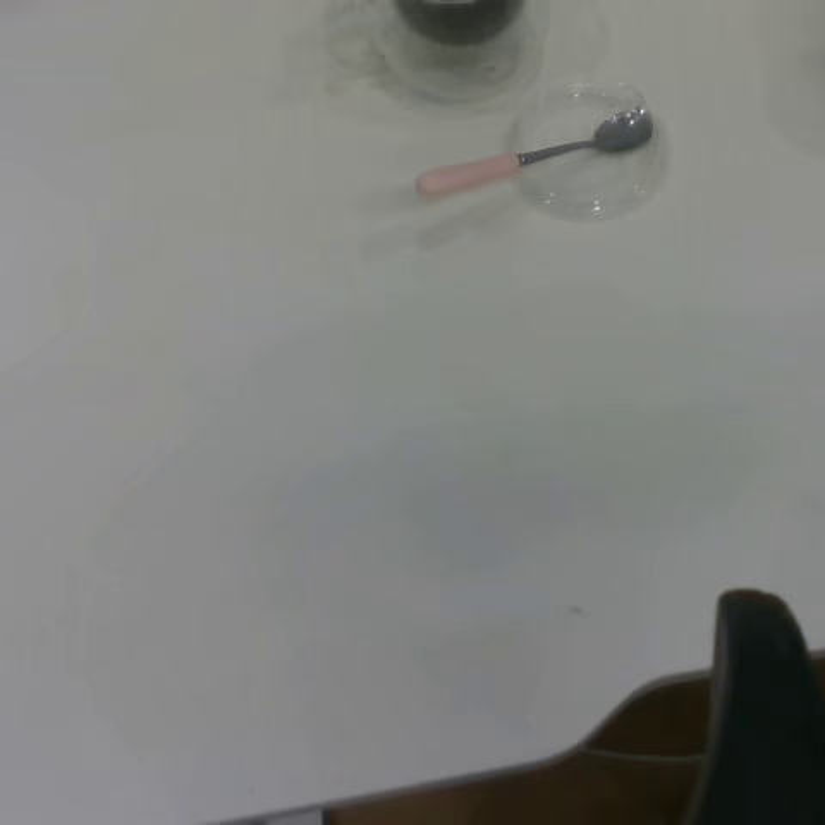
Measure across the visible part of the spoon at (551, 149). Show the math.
True size ≈ 13.2 cm
Edges: (417, 183), (652, 124)
Size in pixels = sqrt((652 - 417)^2 + (183 - 124)^2) = 242 px
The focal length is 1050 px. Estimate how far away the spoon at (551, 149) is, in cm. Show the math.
Distance from the camera = focal length * true size / size in pixels = 1050 * 13.2 / 242 = 57.3 cm
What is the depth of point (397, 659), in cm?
46.0
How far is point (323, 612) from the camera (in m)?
0.47
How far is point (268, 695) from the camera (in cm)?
45.4
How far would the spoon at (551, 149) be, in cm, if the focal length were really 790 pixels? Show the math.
Distance from the camera = focal length * true size / size in pixels = 790 * 13.2 / 242 = 43.1 cm
